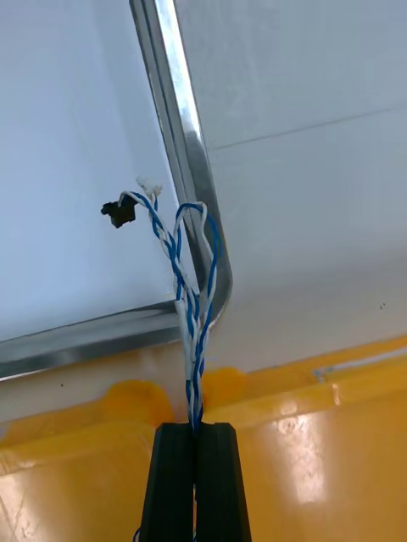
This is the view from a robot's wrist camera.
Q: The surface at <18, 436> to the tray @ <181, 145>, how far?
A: About 20.5 cm
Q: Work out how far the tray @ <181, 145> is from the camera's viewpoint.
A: About 20.4 cm
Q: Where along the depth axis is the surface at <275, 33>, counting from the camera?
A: About 22.0 cm
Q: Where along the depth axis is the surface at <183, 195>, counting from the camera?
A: About 22.9 cm
